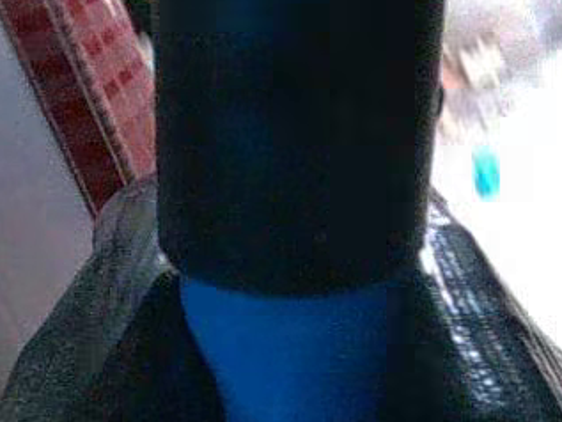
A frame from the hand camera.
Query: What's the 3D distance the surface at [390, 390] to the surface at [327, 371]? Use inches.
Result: 0.3
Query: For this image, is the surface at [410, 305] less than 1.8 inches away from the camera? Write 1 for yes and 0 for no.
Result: 0
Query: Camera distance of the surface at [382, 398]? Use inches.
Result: 2.6
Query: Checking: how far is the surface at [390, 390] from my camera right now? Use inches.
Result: 2.6
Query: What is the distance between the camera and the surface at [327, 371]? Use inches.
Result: 2.4
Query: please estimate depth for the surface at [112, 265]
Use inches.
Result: 2.6
